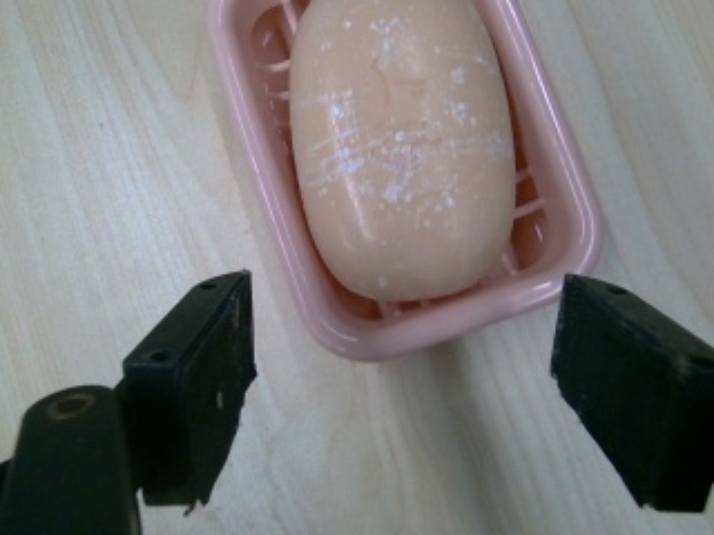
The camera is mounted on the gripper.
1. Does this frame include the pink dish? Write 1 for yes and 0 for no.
1
